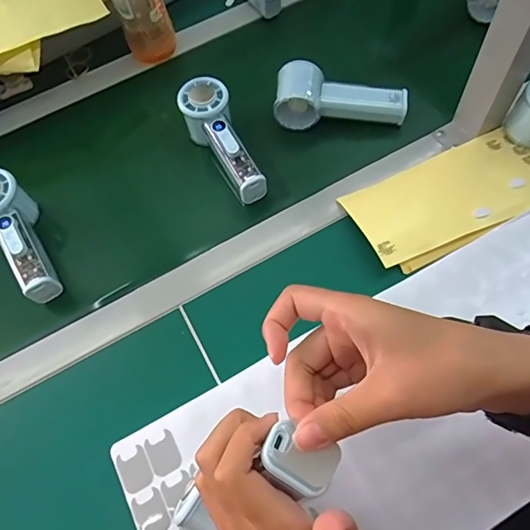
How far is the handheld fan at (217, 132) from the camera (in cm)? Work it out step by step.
Endpoints: (193, 78), (248, 205)
Physical size ~ 16.0 cm
Size in pixels = sqrt((248 - 193)**2 + (205 - 78)**2) = 138 px
Focal length ~ 450 px
Distance = focal length * physical size / size in pixels = 450 * 16.0 / 138 = 52.2 cm
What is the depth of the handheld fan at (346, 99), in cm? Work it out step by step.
Endpoints: (276, 94), (407, 94)
Physical size ~ 15.6 cm
Size in pixels = 407 - 276 = 131 px
Distance = focal length * physical size / size in pixels = 450 * 15.6 / 131 = 53.6 cm
